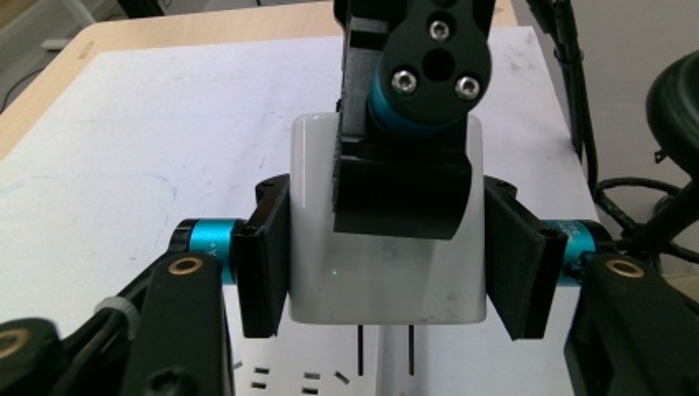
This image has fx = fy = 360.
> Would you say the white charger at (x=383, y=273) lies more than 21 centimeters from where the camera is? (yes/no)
no
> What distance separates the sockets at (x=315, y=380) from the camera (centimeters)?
16.7 centimeters
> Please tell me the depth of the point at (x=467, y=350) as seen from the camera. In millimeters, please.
192 millimeters
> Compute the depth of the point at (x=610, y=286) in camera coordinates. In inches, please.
2.4 inches
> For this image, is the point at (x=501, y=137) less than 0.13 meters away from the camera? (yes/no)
no
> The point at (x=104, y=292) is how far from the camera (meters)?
0.241 meters
